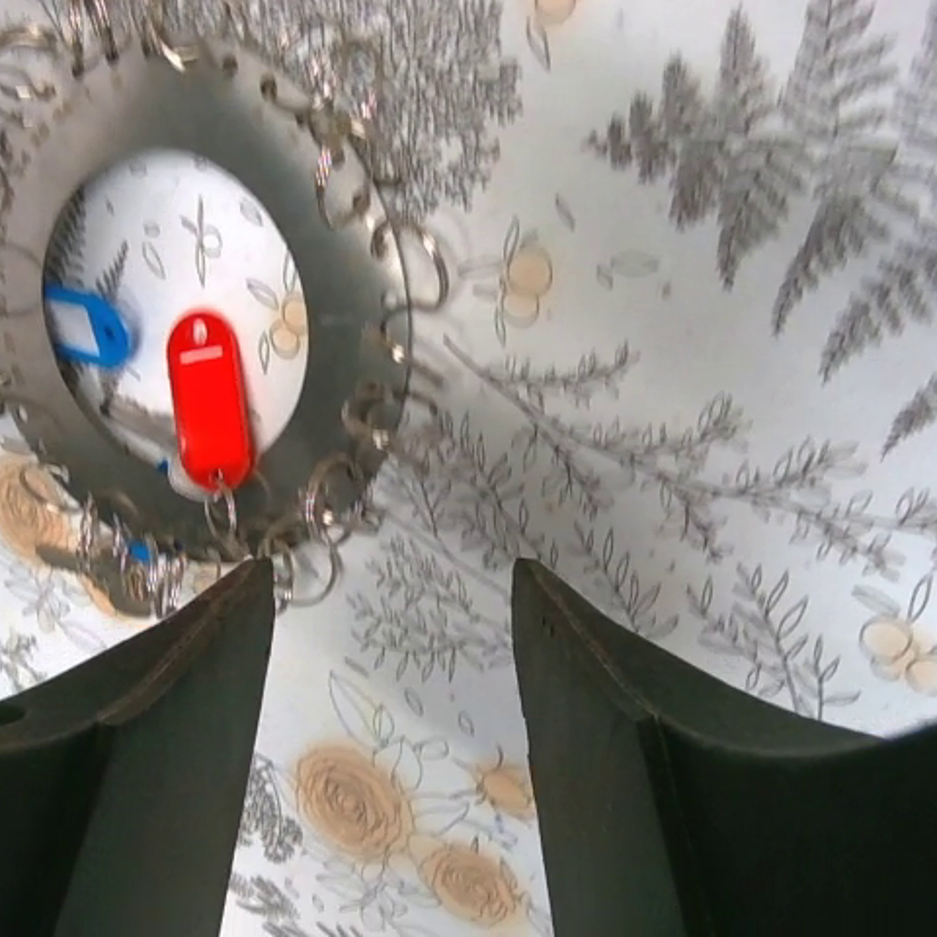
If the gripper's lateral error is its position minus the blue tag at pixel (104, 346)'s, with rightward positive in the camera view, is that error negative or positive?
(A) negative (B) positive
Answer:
B
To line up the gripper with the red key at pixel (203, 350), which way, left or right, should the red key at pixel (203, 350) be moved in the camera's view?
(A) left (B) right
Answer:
B
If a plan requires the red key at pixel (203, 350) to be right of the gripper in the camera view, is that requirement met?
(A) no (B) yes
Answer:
A
